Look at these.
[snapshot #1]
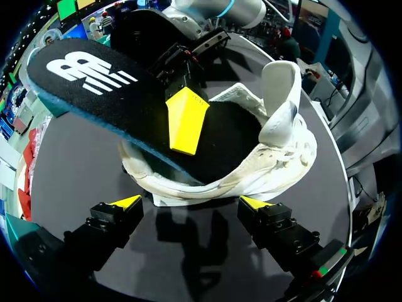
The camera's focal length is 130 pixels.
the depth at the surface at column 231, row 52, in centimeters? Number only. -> 41.3
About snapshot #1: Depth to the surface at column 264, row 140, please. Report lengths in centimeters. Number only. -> 8.4
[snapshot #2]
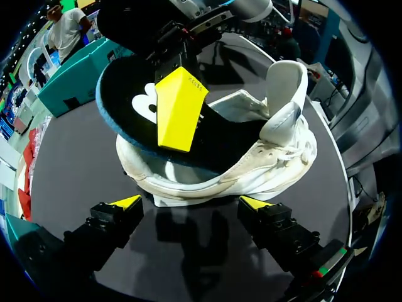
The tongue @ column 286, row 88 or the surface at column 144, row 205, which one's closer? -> tongue @ column 286, row 88
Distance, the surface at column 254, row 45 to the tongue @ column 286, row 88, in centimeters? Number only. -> 72.4
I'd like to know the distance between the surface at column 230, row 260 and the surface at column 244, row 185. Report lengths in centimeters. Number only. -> 12.6
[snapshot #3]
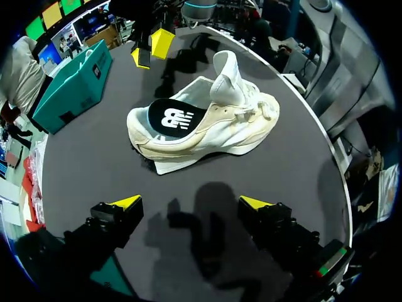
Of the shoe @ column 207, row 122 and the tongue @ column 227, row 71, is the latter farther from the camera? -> Nope
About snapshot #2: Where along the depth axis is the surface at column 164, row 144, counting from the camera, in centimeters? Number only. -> 6.4
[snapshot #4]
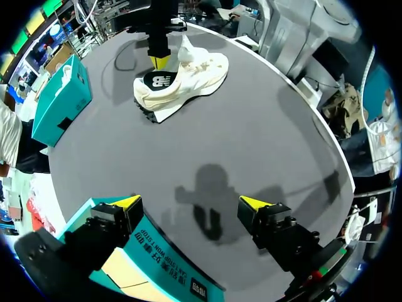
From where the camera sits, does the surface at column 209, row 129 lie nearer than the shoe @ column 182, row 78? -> Nope
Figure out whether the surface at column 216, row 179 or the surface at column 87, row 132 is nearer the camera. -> surface at column 216, row 179
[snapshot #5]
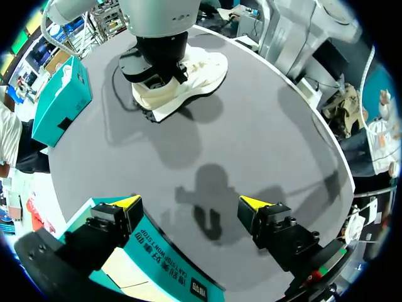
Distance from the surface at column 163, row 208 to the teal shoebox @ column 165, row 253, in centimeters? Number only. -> 10.5
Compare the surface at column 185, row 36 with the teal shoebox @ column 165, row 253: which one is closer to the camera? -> surface at column 185, row 36
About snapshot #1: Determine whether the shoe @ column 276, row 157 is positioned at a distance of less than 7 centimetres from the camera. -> Nope
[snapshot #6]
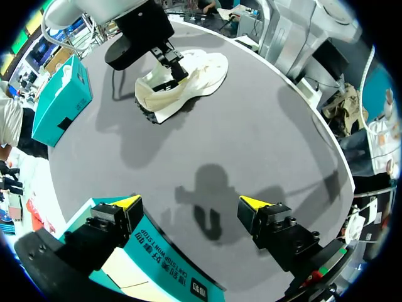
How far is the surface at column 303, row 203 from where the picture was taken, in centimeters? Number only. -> 25.7
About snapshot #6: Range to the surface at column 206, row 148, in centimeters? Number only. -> 30.6
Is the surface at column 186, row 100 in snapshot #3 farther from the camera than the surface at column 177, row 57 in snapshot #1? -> Yep
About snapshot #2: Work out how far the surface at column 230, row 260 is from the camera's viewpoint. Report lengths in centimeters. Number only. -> 13.6
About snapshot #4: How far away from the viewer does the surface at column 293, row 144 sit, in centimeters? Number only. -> 30.1
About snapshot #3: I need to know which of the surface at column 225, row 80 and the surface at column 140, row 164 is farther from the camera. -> surface at column 140, row 164
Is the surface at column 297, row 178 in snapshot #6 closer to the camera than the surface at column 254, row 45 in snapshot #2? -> Yep
